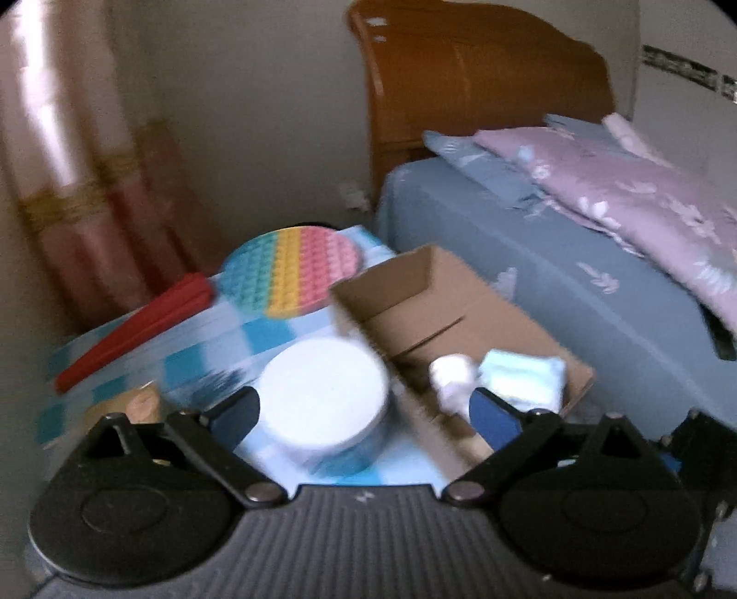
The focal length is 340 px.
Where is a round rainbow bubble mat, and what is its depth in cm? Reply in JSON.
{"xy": [289, 272], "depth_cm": 44.7}
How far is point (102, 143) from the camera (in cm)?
37.5
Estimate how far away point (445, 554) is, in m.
0.042
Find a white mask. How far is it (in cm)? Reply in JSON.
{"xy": [449, 373], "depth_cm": 27.3}
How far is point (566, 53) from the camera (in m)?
1.127
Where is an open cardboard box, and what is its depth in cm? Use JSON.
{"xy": [414, 295], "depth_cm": 39.7}
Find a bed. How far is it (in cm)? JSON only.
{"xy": [529, 257], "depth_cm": 66.0}
